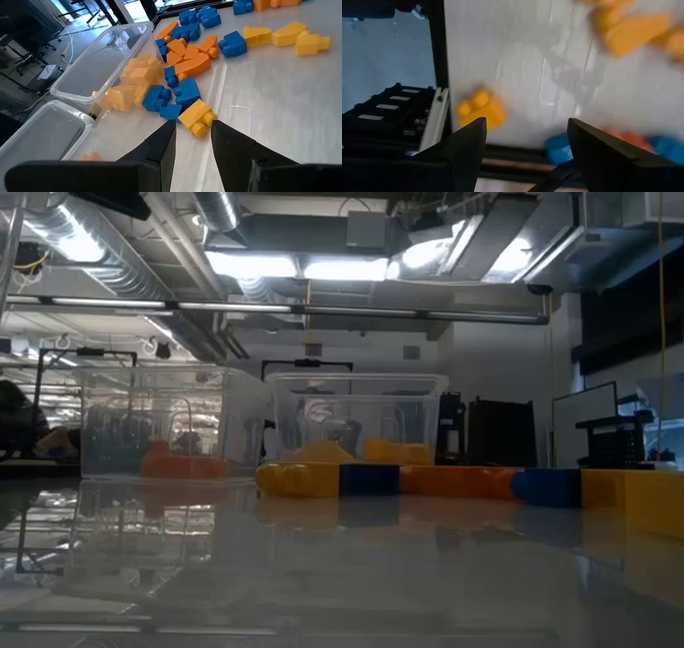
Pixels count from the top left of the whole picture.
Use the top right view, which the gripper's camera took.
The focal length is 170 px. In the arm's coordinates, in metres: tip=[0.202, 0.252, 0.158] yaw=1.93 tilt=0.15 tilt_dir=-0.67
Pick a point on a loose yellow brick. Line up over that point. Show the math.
Loose yellow brick: pixel (480, 109)
Spot straight below the gripper: (533, 62)
Offset right in the picture: about -0.075 m
Offset up in the picture: about -0.065 m
Picture right, in the arm's axes = (cos(yaw), sin(yaw)) = (cos(1.93), sin(1.93)) = (-0.352, 0.936)
Picture up, in the arm's axes = (-sin(yaw), cos(yaw)) = (-0.936, -0.352)
Move = offset right * picture right + offset up * picture up = -0.075 * (-0.352, 0.936) + (-0.065) * (-0.936, -0.352) = (0.087, -0.047) m
New position = tip + move = (0.202, 0.252) + (0.087, -0.047) = (0.289, 0.205) m
Distance to move = sqrt(0.087^2 + (-0.047)^2) = 0.099 m
Lined up before moving (within 0.02 m)? 0.099 >= 0.02, so no
